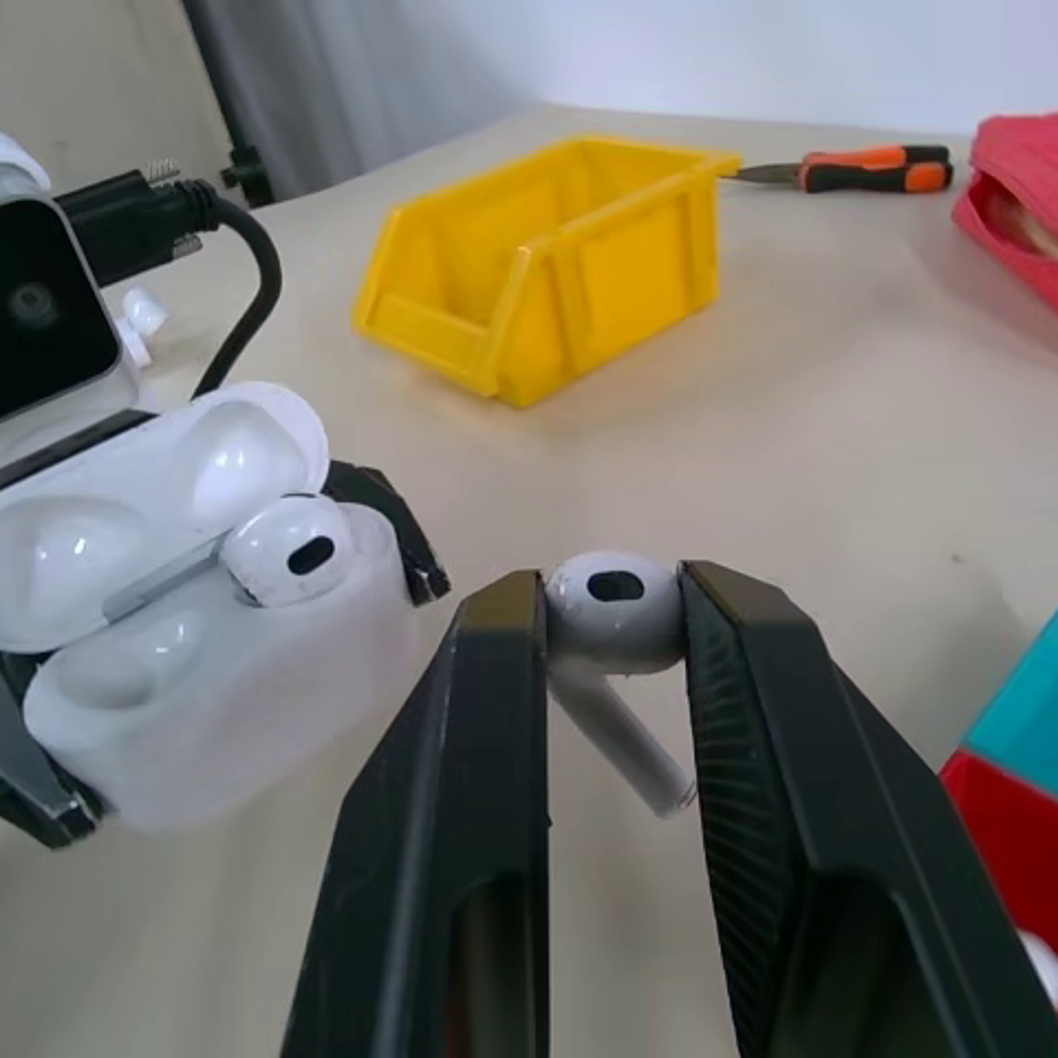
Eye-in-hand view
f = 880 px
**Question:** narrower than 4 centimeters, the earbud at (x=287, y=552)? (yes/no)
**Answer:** Yes

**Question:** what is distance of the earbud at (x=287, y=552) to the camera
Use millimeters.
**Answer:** The earbud at (x=287, y=552) sits about 121 millimeters away.

